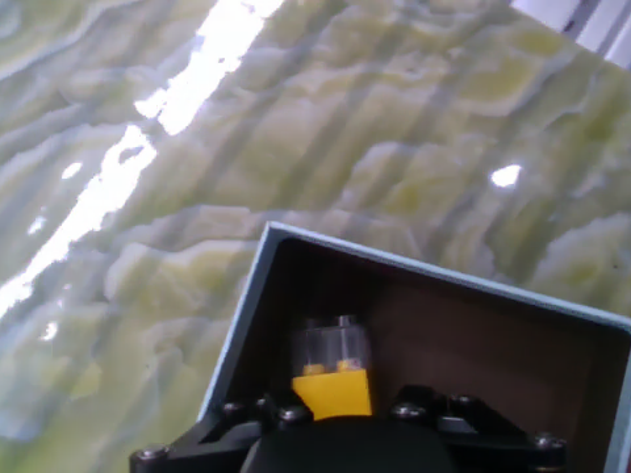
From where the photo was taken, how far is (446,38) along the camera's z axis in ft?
1.03

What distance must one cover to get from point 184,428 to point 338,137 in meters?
0.16

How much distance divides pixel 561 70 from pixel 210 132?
18.7cm

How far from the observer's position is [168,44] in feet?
1.09

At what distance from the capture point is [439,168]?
30.0 centimetres

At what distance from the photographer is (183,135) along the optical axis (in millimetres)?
322

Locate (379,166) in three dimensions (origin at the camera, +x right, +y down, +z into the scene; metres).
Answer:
(0.033, -0.036, 0.305)

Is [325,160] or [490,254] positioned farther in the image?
[325,160]

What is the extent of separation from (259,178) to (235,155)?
0.02m

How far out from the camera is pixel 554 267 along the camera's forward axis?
0.28 meters

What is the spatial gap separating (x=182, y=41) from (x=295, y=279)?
0.15m

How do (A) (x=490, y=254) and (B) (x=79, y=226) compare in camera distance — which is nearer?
(A) (x=490, y=254)

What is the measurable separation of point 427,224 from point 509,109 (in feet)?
0.24

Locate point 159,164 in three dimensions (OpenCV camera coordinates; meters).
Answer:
(-0.082, -0.038, 0.320)

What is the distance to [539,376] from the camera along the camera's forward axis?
0.27 meters

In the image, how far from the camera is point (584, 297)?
0.28 meters

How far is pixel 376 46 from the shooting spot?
318 millimetres

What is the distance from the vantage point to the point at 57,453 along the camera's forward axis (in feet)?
0.98

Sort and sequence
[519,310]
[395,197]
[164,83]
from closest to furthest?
1. [519,310]
2. [395,197]
3. [164,83]

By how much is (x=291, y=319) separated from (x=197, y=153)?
0.340 ft

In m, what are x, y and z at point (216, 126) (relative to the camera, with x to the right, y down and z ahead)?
(-0.053, -0.058, 0.321)

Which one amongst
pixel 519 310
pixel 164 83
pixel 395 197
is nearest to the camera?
pixel 519 310

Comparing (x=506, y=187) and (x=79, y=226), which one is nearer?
(x=506, y=187)
